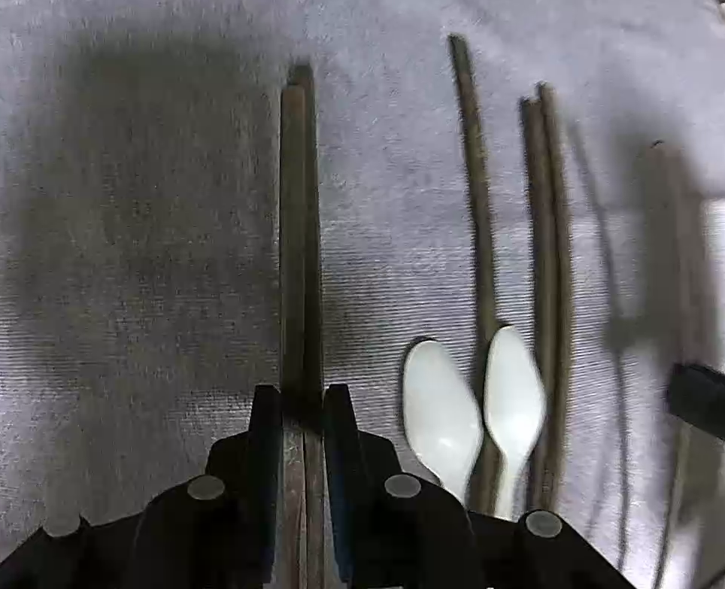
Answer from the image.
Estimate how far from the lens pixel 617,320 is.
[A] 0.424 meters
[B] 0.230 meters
B
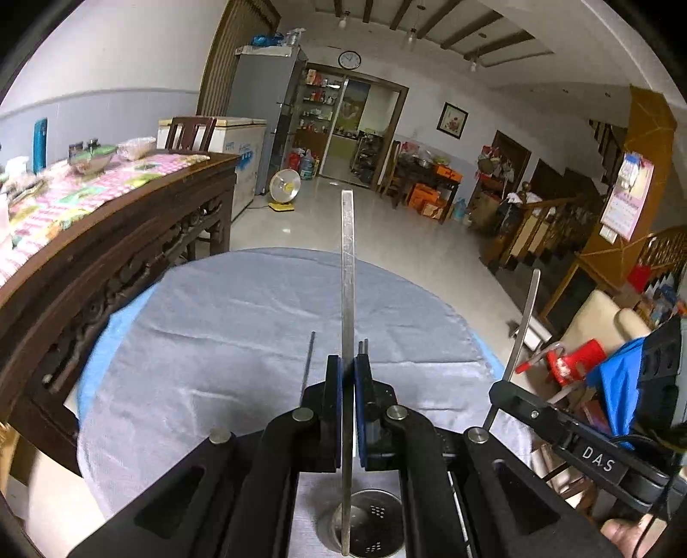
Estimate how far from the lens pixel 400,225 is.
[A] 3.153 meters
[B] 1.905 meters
A
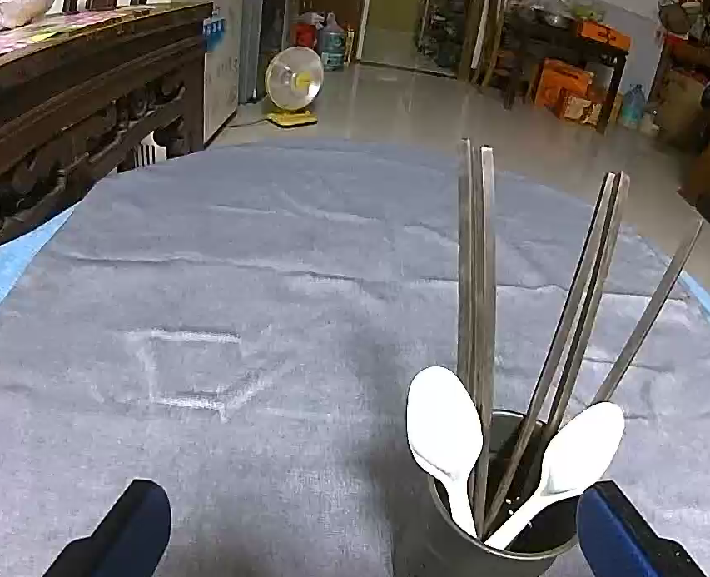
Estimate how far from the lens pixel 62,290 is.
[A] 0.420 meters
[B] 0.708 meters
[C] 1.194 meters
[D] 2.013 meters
A
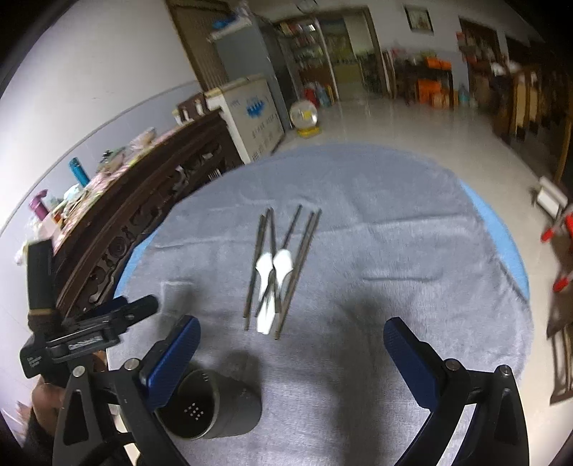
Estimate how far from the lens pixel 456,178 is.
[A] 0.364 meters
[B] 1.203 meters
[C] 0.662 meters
A
